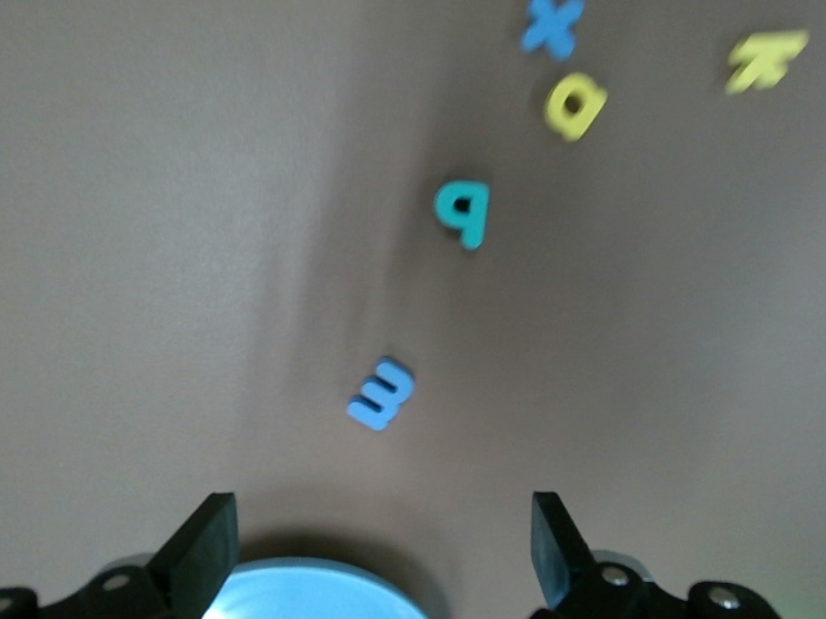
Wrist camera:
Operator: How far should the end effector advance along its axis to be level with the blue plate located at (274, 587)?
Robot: Looks like 118 mm.
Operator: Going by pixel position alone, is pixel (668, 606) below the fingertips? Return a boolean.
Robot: True.
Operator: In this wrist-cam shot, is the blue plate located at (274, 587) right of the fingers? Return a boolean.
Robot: false
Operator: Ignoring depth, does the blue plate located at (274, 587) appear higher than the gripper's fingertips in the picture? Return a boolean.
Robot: False.
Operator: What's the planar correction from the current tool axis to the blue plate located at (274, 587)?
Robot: You'd move 74 mm left and 108 mm down.
